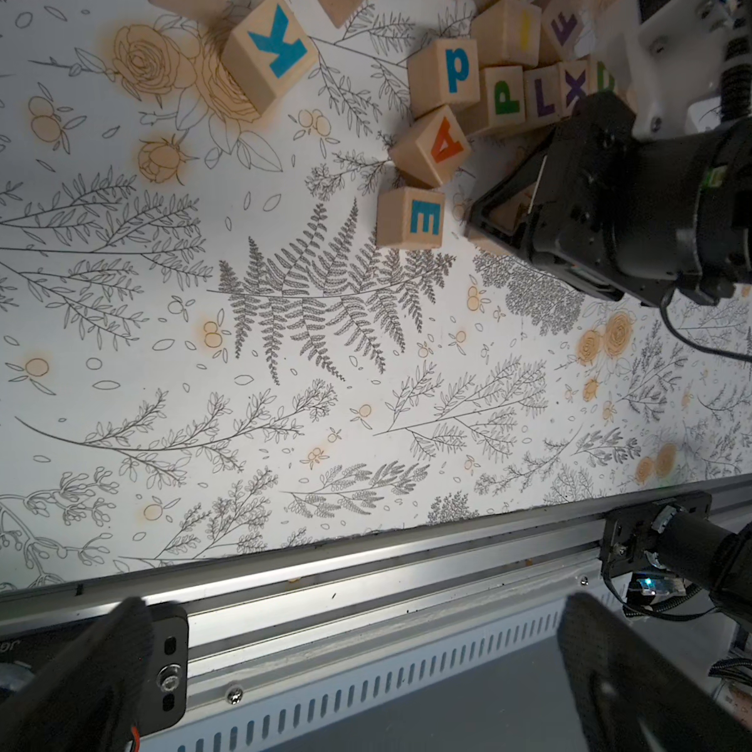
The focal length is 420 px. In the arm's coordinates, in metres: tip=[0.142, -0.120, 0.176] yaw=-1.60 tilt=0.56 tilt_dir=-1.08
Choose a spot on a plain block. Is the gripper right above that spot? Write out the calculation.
Plain block: pixel (497, 113)
Spot straight below the gripper: (210, 416)
Error right in the picture ≈ 0.169 m
Error up in the picture ≈ 0.160 m
Picture right, in the arm's axes = (cos(yaw), sin(yaw)) = (cos(-1.60), sin(-1.60)) = (-0.029, -1.000)
Picture up, in the arm's axes = (-sin(yaw), cos(yaw)) = (1.000, -0.029)
Move = error right · picture right + error up · picture up = 0.169 · (-0.029, -1.000) + 0.160 · (1.000, -0.029) = (0.155, -0.174) m
Target = tip + move = (0.142, -0.120) + (0.155, -0.174) = (0.297, -0.294) m
Length of the move = √(0.155² + (-0.174)²) = 0.233 m
Lined up (within 0.02 m)? 0.233 ≥ 0.02, so no
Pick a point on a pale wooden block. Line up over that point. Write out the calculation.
Pale wooden block: pixel (410, 207)
Spot straight below the gripper: (210, 416)
Error right in the picture ≈ 0.109 m
Error up in the picture ≈ 0.106 m
Picture right, in the arm's axes = (cos(yaw), sin(yaw)) = (cos(-1.60), sin(-1.60)) = (-0.029, -1.000)
Picture up, in the arm's axes = (-sin(yaw), cos(yaw)) = (1.000, -0.029)
Move = error right · picture right + error up · picture up = 0.109 · (-0.029, -1.000) + 0.106 · (1.000, -0.029) = (0.103, -0.112) m
Target = tip + move = (0.142, -0.120) + (0.103, -0.112) = (0.245, -0.232) m
Length of the move = √(0.103² + (-0.112)²) = 0.152 m
Lined up before the move (within 0.02 m)? 0.152 ≥ 0.02, so no
